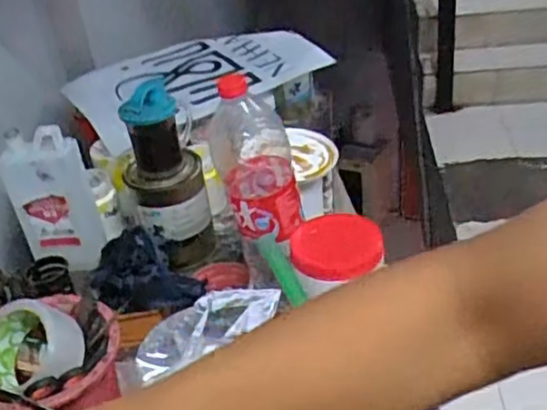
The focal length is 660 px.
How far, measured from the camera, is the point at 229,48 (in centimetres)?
121.5

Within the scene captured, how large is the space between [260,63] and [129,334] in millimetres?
585

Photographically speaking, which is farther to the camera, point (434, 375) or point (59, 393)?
point (59, 393)

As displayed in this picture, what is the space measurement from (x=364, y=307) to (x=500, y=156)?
2.402m

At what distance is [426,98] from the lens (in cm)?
263.8

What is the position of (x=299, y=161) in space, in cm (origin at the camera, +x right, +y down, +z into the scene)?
(3.4, -5.8, 87.0)

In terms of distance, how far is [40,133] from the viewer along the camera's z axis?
868 mm

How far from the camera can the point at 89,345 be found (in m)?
0.670

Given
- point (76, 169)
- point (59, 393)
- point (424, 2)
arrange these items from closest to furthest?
point (59, 393)
point (76, 169)
point (424, 2)

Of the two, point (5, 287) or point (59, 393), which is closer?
point (59, 393)

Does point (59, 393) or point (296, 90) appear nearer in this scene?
point (59, 393)

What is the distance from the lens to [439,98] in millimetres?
2672

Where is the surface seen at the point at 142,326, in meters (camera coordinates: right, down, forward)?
(-0.159, 0.147, 0.802)

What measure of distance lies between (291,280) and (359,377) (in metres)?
0.322

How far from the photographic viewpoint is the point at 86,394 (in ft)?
1.981

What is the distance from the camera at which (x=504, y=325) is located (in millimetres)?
314

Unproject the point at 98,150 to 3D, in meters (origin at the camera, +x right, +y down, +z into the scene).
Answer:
(-0.271, -0.085, 1.022)

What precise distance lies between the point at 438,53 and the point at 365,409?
95.62 inches

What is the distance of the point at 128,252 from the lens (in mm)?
800

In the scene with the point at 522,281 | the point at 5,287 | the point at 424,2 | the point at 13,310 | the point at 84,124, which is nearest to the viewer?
the point at 522,281

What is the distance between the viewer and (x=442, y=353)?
1.063 feet

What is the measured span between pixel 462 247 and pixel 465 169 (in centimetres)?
241.5

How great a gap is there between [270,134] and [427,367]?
528 mm
